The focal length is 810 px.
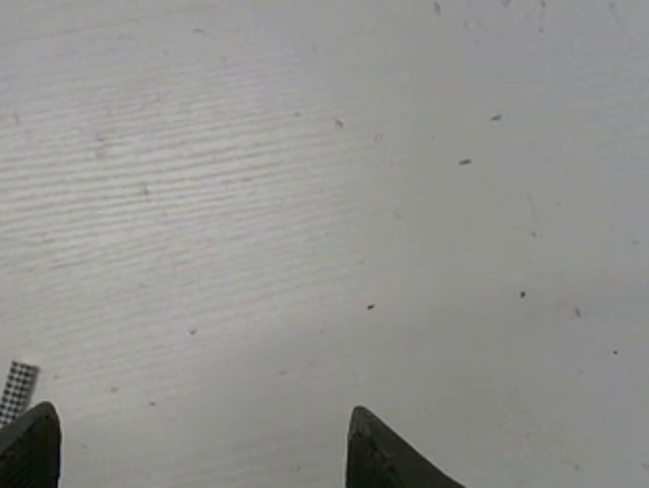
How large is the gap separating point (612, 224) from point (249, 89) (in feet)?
0.502

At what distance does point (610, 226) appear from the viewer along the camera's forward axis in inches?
13.12

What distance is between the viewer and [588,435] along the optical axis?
12.56 inches

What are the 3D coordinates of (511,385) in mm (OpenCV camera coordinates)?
(72, 55, 320)

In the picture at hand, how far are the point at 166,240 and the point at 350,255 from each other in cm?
7.3

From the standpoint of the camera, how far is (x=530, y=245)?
1.081 feet

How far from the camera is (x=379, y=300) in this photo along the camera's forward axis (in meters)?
0.322

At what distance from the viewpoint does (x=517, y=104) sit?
339mm

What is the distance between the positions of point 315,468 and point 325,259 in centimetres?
8.2

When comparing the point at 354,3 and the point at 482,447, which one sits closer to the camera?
the point at 482,447

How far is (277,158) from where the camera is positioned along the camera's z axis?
0.328 m

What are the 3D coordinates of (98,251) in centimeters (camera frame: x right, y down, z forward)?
(-9.0, 0.3, 31.6)

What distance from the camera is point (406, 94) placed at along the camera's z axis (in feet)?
1.102

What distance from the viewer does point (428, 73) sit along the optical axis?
1.109ft

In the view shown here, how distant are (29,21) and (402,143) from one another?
15.8cm

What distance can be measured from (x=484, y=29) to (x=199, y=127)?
0.120 meters

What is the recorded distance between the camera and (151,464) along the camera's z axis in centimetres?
30.4

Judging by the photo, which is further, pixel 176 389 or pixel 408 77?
pixel 408 77

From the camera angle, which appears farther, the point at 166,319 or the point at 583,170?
the point at 583,170

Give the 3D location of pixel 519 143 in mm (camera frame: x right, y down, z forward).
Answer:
(76, -39, 336)

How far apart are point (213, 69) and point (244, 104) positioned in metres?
0.019
